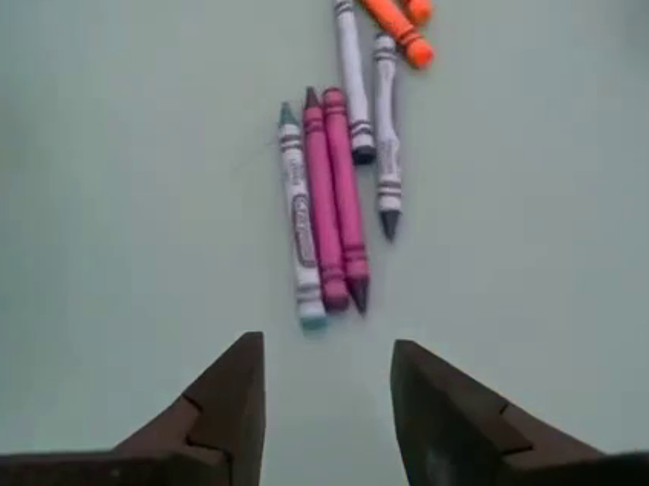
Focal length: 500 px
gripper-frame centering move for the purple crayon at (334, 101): right: 0.7 cm and up: 5.2 cm
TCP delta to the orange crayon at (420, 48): right: 3.9 cm, up: 7.1 cm and forward: 10.7 cm
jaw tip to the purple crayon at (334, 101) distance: 11.4 cm
